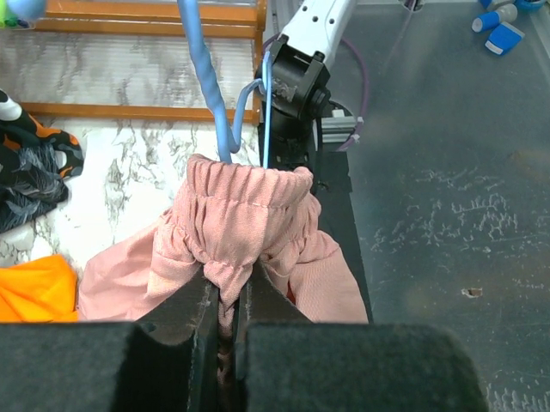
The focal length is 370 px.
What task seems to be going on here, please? Handling or folding a garment, it seems.
Compare the depth of the shorts at pixel column 241, row 207 and the point at column 204, row 130; which is closer to the camera? The shorts at pixel column 241, row 207.
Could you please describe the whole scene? A dark gripper at the bottom of the view holds a pink cloth item with a gathered, elastic-looking band, above a white marbled surface. Part of another robot arm, in black and white, is behind it, along with blue cables and an orange-brown frame. An orange cloth and a dark patterned item lie on the left, and a dark grey surface with pale scribbles is on the right.
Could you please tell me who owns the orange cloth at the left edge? The photo can't show that.
